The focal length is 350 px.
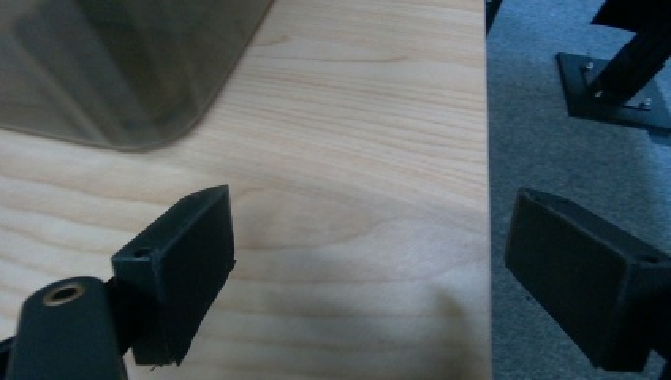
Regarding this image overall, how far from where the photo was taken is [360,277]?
0.386 feet

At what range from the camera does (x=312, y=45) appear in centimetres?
18.4

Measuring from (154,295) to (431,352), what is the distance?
83 mm

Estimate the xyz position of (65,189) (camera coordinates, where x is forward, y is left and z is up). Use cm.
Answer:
(13.1, 10.4, 0.0)

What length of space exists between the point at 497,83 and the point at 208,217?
1.23 meters

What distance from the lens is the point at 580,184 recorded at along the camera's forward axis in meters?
0.92

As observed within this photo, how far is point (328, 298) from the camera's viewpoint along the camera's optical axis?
114 mm

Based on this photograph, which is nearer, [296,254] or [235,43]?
[296,254]

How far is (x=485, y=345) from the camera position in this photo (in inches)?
4.23

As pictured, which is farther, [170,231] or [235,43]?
[235,43]

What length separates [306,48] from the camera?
182 mm

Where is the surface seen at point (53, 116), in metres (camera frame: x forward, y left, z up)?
(0.128, 0.106, 0.027)

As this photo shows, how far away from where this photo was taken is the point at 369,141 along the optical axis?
150mm

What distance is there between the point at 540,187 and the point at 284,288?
3.182 ft

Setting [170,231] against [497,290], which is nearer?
[170,231]

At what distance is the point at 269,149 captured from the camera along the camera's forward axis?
0.477 feet

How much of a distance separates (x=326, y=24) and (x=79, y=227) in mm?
156

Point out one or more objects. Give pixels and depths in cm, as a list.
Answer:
- box (119, 72): 10.9 cm
